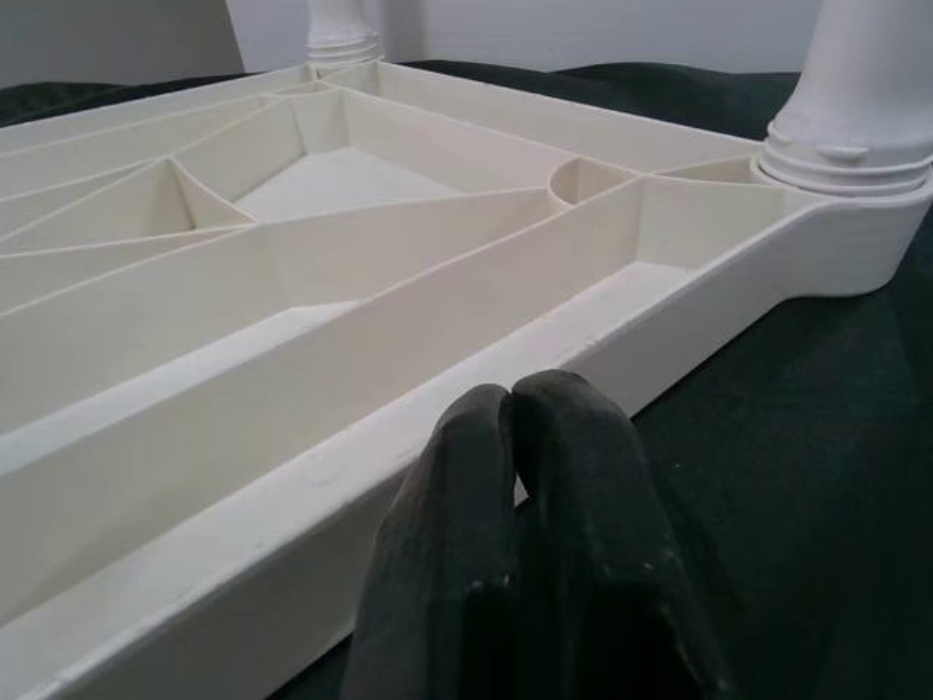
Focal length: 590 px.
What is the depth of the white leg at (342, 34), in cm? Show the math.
Real size: about 4.6 cm
Opposite edges: (309, 34), (376, 34)
Apparent size = 376 - 309 = 67 px
Depth = focal length * real size / apparent size = 590 * 4.6 / 67 = 40.5 cm
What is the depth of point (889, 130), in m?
0.17
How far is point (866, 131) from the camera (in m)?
0.17
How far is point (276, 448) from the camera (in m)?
0.14
